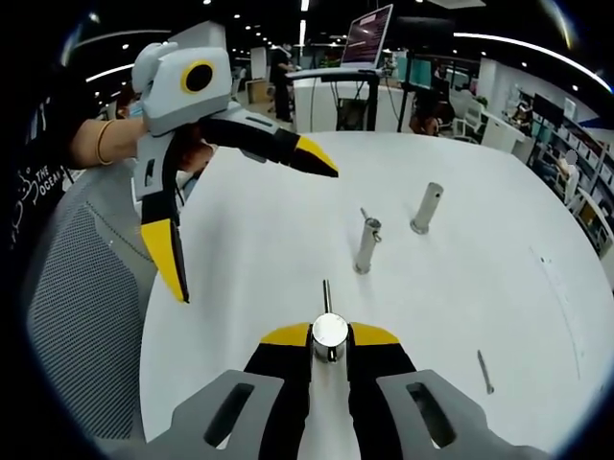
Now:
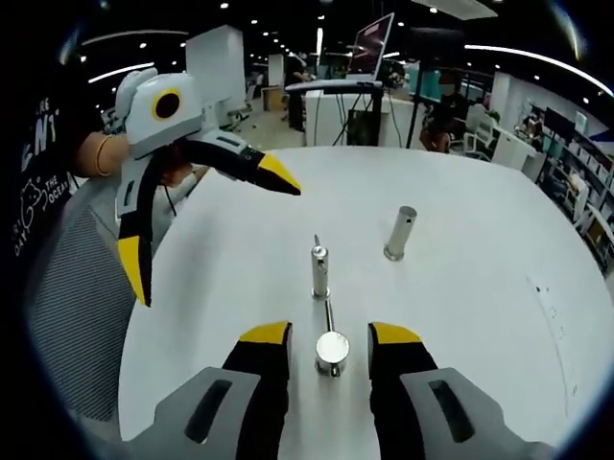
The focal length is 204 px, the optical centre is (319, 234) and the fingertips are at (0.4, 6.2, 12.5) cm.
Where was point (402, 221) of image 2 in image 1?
[431, 196]
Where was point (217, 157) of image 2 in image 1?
[248, 138]
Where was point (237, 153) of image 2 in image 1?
[272, 134]
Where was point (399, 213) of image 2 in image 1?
[428, 188]
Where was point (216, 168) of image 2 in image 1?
[243, 149]
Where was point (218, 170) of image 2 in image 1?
[245, 151]
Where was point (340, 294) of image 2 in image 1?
[379, 268]
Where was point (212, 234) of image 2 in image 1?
[228, 220]
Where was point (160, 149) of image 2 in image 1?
[183, 128]
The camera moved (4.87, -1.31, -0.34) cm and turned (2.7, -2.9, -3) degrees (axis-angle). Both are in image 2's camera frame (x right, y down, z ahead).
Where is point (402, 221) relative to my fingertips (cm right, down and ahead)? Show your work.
Match in image 1: (431, 196)
Lens distortion: too large to triangulate
Depth by eye ≈ 19.7 cm
Right of the camera ≈ 8.5 cm
Down from the camera ≈ -1.3 cm
From the fingertips = (right, down, depth) − fingertips = (8.5, -1.3, 19.7) − (0.4, 6.2, 12.5) = (8.1, -7.5, 7.2) cm
Is that point where the fingertips would close? no
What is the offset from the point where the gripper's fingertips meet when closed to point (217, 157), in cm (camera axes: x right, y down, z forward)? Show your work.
Match in image 1: (248, 138)
Lens distortion: too large to triangulate
Depth by eye ≈ 16.8 cm
Right of the camera ≈ -9.8 cm
Down from the camera ≈ -7.4 cm
From the fingertips = (right, down, depth) − fingertips = (-9.8, -7.4, 16.8) − (0.4, 6.2, 12.5) = (-10.2, -13.6, 4.3) cm
Is that point where the fingertips would close? no
